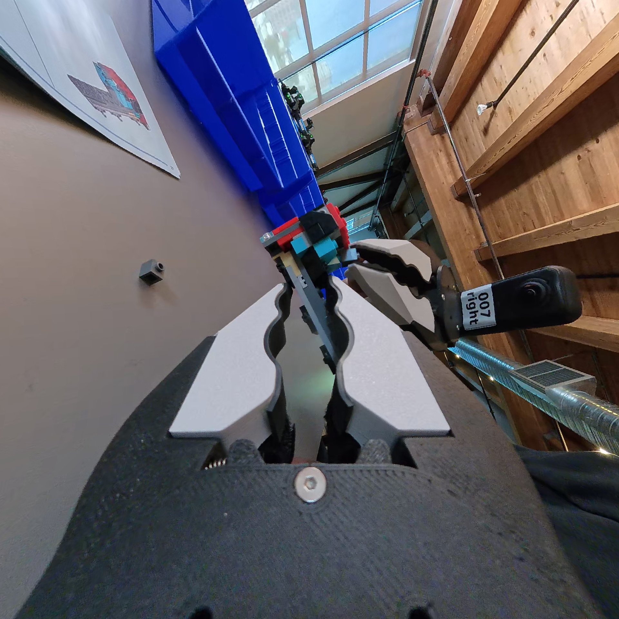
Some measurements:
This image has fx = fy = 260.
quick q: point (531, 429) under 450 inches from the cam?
yes
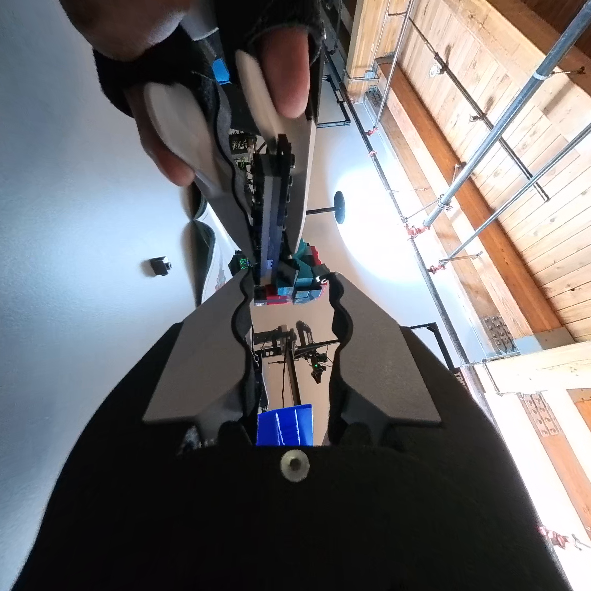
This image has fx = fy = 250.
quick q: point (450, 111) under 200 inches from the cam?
yes
